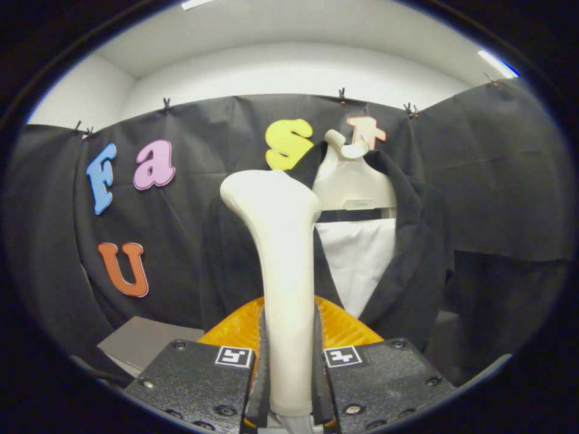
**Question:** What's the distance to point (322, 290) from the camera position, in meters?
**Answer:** 0.18 m

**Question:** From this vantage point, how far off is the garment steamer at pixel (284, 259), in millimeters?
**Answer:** 115 mm

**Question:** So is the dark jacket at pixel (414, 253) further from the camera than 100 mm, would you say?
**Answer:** yes

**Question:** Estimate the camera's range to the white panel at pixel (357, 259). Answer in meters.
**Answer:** 0.22 m

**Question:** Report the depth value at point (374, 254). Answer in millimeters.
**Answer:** 218 mm

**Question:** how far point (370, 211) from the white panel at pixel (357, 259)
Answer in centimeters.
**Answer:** 7 cm

